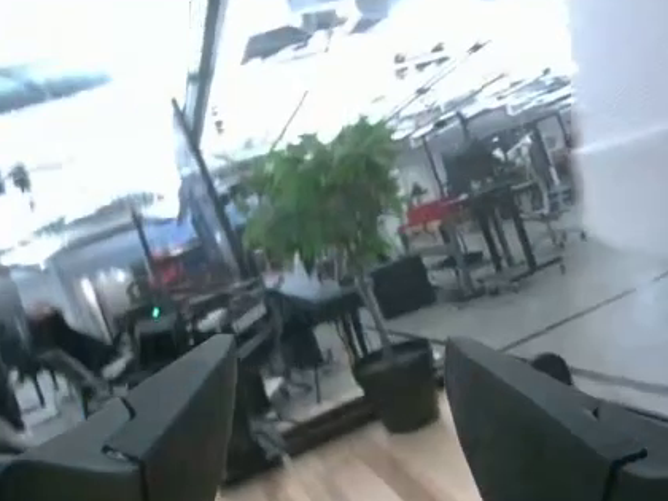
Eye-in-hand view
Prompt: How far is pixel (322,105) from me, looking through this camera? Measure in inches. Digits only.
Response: 169.3

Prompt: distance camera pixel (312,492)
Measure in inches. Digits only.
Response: 24.6

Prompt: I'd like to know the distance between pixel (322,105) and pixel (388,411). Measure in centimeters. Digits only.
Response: 386.4

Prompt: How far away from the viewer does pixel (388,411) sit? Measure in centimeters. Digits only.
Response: 70.8

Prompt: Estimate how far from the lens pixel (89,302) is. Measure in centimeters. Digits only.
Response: 382.4

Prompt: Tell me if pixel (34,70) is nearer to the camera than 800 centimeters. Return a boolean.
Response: True

